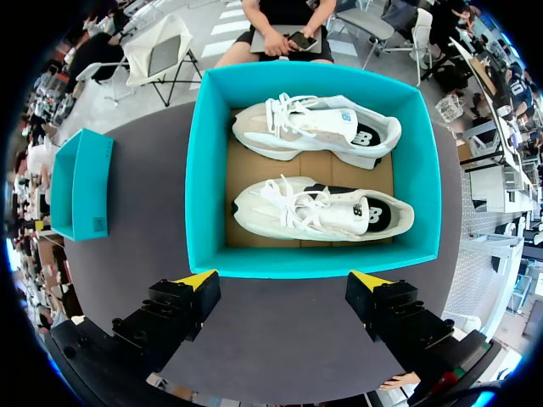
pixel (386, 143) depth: 0.231 meters
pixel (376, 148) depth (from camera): 0.242 meters
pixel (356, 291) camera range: 0.093 meters
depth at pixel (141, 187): 0.334 meters
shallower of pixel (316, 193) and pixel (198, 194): pixel (198, 194)
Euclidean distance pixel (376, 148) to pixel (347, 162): 0.086 meters
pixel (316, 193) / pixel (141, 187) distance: 0.406 meters
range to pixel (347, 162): 0.326 meters
